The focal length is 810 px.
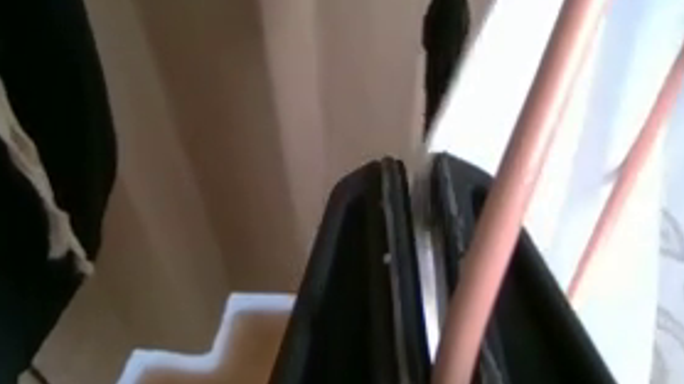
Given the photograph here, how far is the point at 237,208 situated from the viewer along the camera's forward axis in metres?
1.096

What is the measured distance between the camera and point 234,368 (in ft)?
4.210

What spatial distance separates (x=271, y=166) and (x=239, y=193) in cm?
5.9

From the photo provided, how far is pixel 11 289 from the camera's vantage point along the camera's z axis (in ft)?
1.544

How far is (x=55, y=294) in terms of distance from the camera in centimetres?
52.5

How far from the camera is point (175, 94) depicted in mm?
901

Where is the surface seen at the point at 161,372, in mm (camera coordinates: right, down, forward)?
(-288, 291, 1283)

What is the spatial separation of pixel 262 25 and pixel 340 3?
93 mm

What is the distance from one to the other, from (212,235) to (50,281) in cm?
60.7

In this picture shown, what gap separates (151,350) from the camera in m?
1.277

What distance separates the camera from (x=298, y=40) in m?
0.919

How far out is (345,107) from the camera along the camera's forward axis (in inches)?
40.91

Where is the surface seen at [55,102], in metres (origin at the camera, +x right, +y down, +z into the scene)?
(-0.165, -0.052, 0.469)

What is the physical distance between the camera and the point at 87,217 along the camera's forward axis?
1.761 feet

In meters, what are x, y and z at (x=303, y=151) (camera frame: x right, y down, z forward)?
(-0.049, -0.053, 1.068)
